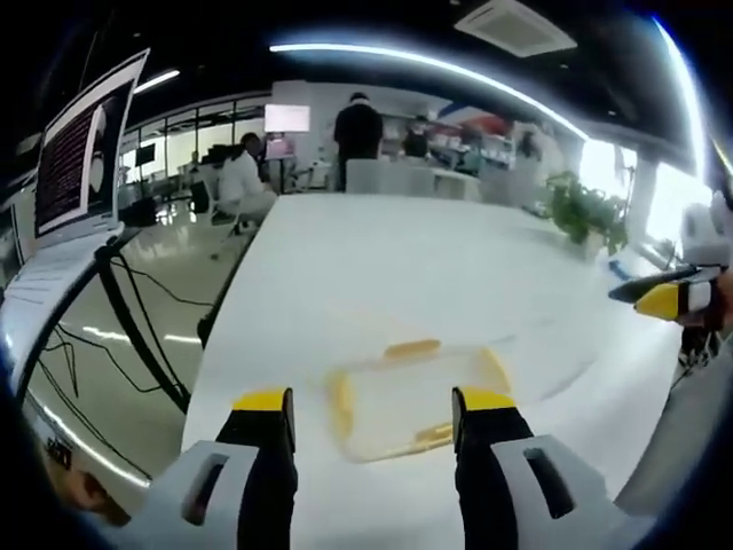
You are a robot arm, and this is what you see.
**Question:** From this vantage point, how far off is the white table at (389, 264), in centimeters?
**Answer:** Around 50.0 cm

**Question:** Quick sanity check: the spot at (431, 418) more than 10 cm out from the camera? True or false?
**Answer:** True

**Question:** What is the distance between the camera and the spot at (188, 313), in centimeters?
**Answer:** Around 145.3 cm

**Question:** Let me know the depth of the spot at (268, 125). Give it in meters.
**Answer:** Around 2.200 m

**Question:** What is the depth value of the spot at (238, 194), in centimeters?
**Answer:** Around 173.6 cm

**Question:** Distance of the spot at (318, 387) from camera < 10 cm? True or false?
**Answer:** False

